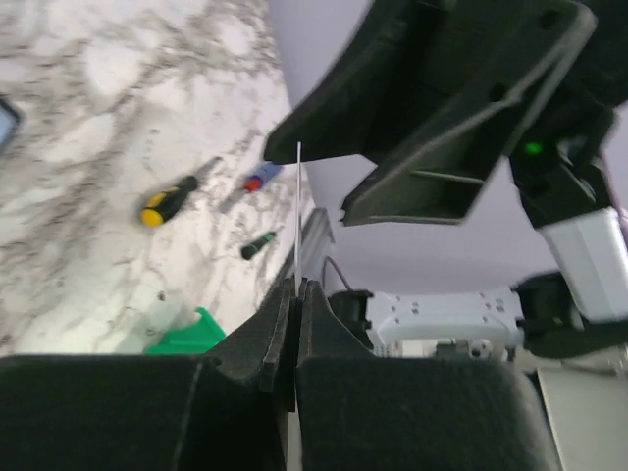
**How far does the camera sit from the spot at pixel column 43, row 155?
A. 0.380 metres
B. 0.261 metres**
B. 0.261 metres

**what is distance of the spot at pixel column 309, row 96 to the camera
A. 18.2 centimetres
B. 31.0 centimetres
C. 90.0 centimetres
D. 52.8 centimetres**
A. 18.2 centimetres

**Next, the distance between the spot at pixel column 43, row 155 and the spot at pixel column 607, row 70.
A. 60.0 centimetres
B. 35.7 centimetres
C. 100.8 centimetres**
B. 35.7 centimetres

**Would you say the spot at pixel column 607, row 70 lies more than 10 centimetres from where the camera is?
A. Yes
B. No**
A. Yes

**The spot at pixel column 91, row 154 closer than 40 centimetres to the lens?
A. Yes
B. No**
A. Yes

